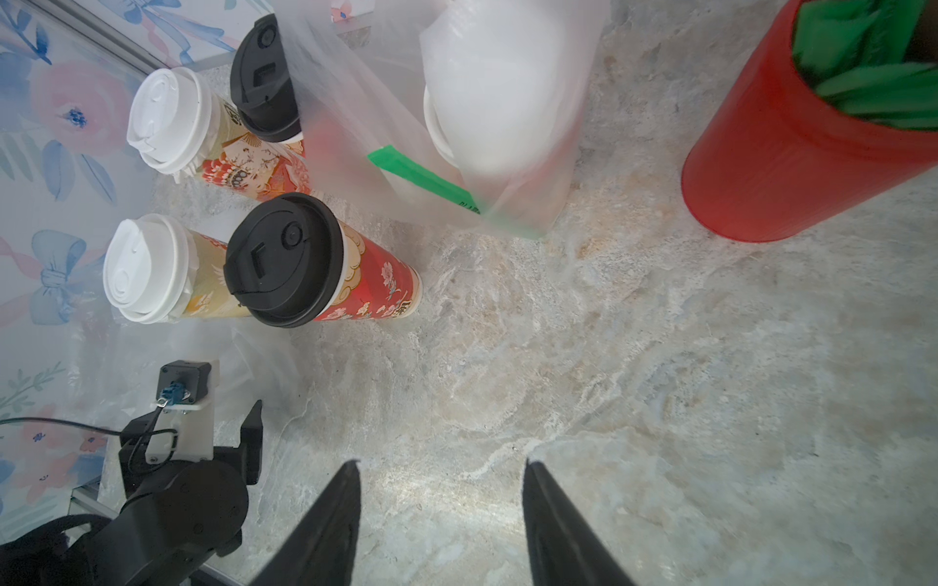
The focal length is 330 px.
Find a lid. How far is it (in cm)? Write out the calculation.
Pixel: (285, 247)
Edge pixels: (246, 306), (331, 212)
Apparent size = sqrt((331 - 246)^2 + (306 - 212)^2) = 127 px
Real size: about 8.1 cm
Depth = focal length * real size / apparent size = 330 * 8.1 / 127 = 21.0 cm
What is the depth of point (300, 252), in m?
0.212
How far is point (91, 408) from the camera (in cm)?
56.2
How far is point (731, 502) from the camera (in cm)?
26.3
